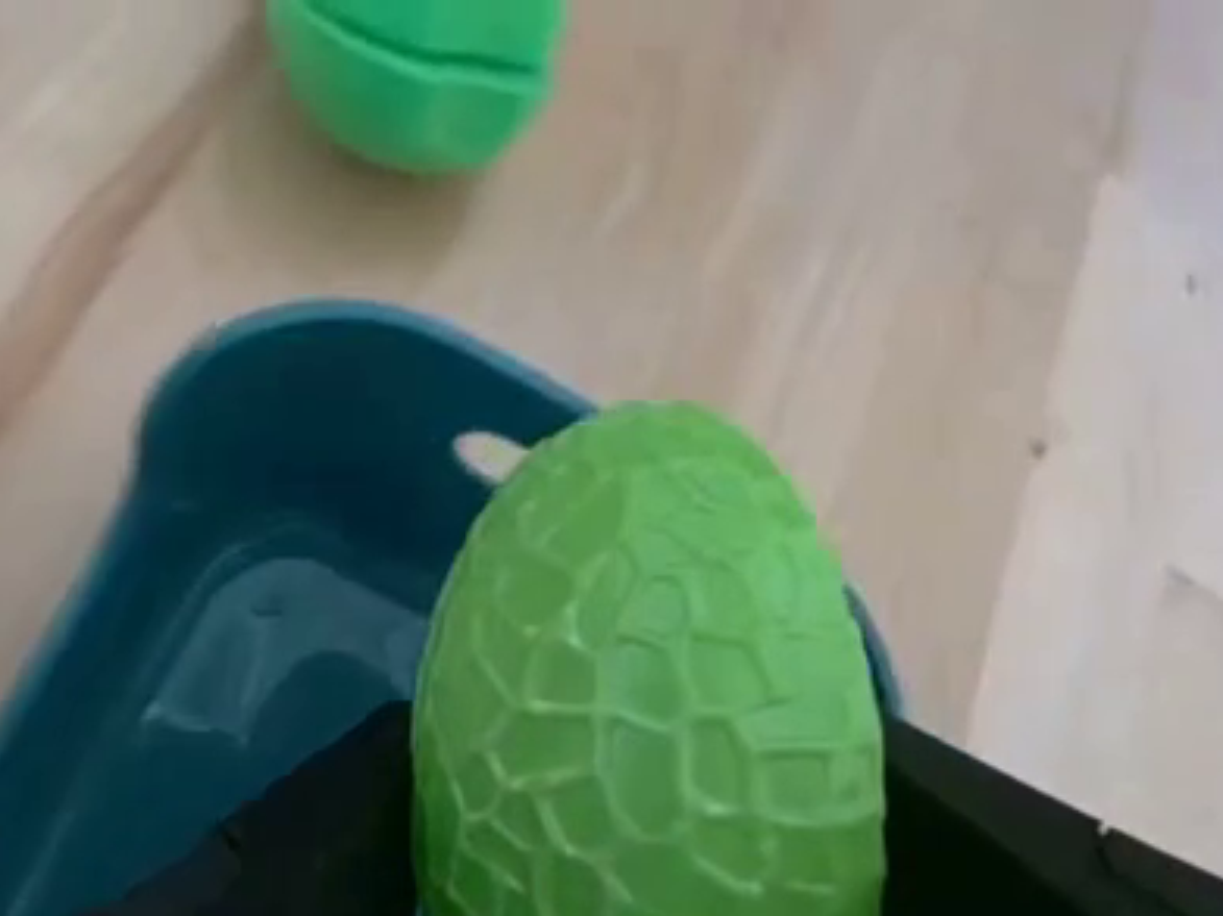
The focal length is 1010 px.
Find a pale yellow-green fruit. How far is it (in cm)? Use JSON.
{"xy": [649, 736], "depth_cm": 7.5}
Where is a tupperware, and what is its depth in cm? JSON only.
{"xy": [251, 611], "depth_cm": 15.9}
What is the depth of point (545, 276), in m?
0.20
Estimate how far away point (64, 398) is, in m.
0.16
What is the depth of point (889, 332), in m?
0.23
